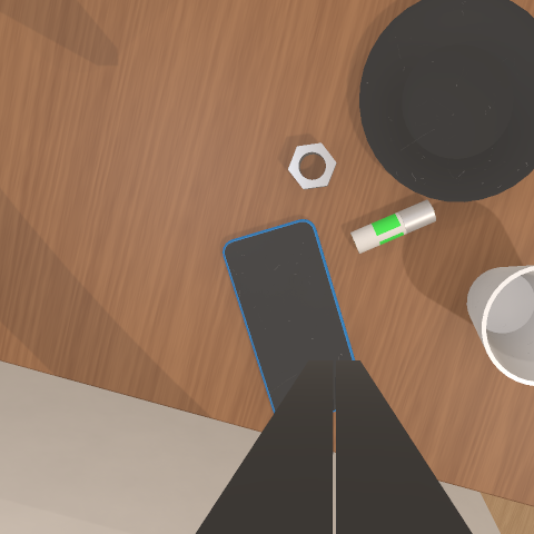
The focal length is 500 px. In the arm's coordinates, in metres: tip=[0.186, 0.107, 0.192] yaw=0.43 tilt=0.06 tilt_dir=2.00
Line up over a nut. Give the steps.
Nut: at (302, 155)
Going straight down, the gripper lands at: (334, 261)
Offset right in the image ≈ -0.026 m
Offset up in the image ≈ 0.083 m
Image right, in the arm's axes = (cos(yaw), sin(yaw)) = (cos(0.43), sin(0.43)) = (0.909, 0.417)
Image up, in the arm's axes = (-sin(yaw), cos(yaw)) = (-0.417, 0.909)
Move = offset right × image right + offset up × image up = -0.026 × (0.909, 0.417) + 0.083 × (-0.417, 0.909) = (-0.058, 0.065) m
New position = tip + move = (0.186, 0.107) + (-0.058, 0.065) = (0.128, 0.172) m
Distance to move = √((-0.058)² + 0.065²) = 0.087 m
Lined up before moving (within 0.02 m)? 0.087 ≥ 0.02, so no
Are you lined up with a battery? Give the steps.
Battery: at (394, 226)
Going straight down, the gripper lands at: (334, 261)
Offset right in the image ≈ 0.046 m
Offset up in the image ≈ 0.030 m
Image right, in the arm's axes = (cos(yaw), sin(yaw)) = (cos(0.43), sin(0.43)) = (0.909, 0.417)
Image up, in the arm's axes = (-sin(yaw), cos(yaw)) = (-0.417, 0.909)
Move = offset right × image right + offset up × image up = 0.046 × (0.909, 0.417) + 0.030 × (-0.417, 0.909) = (0.029, 0.046) m
New position = tip + move = (0.186, 0.107) + (0.029, 0.046) = (0.215, 0.153) m
Distance to move = √(0.029² + 0.046²) = 0.054 m
Lined up (within 0.02 m)? 0.054 ≥ 0.02, so no
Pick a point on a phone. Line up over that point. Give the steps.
Phone: at (287, 303)
Going straight down, the gripper lands at: (334, 261)
Offset right in the image ≈ -0.038 m
Offset up in the image ≈ -0.032 m
Image right, in the arm's axes = (cos(yaw), sin(yaw)) = (cos(0.43), sin(0.43)) = (0.909, 0.417)
Image up, in the arm's axes = (-sin(yaw), cos(yaw)) = (-0.417, 0.909)
Move = offset right × image right + offset up × image up = -0.038 × (0.909, 0.417) + (-0.032) × (-0.417, 0.909) = (-0.021, -0.045) m
New position = tip + move = (0.186, 0.107) + (-0.021, -0.045) = (0.165, 0.062) m
Distance to move = √((-0.021)² + (-0.045)²) = 0.050 m
Lined up before moving (within 0.02 m)? 0.050 ≥ 0.02, so no
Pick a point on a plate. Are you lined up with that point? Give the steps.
Plate: at (462, 97)
Going straight down, the gripper lands at: (334, 261)
Offset right in the image ≈ 0.097 m
Offset up in the image ≈ 0.128 m
Image right, in the arm's axes = (cos(yaw), sin(yaw)) = (cos(0.43), sin(0.43)) = (0.909, 0.417)
Image up, in the arm's axes = (-sin(yaw), cos(yaw)) = (-0.417, 0.909)
Move = offset right × image right + offset up × image up = 0.097 × (0.909, 0.417) + 0.128 × (-0.417, 0.909) = (0.035, 0.157) m
New position = tip + move = (0.186, 0.107) + (0.035, 0.157) = (0.221, 0.264) m
Distance to move = √(0.035² + 0.157²) = 0.161 m
Lined up (within 0.02 m)? 0.161 ≥ 0.02, so no
